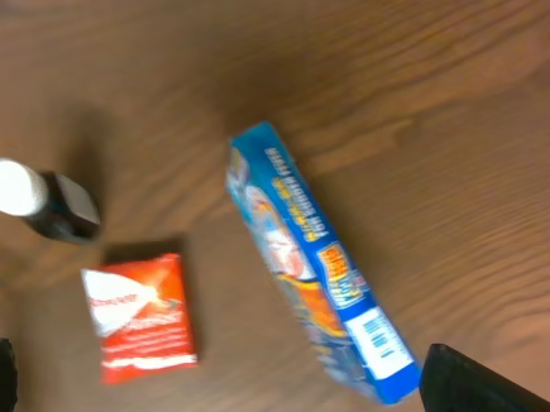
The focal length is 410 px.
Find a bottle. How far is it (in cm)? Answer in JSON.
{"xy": [39, 196], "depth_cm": 25.2}
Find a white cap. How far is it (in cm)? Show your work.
Pixel: (12, 187)
Edges: (1, 209), (23, 165)
Size in the image = sqrt((23 - 1)**2 + (209 - 165)**2) = 49 px
Real size ~ 2.9 cm
Depth = focal length * real size / size in the image = 410 * 2.9 / 49 = 24.3 cm
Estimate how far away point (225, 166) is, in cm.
34.6
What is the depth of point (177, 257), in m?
0.309
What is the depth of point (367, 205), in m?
0.333
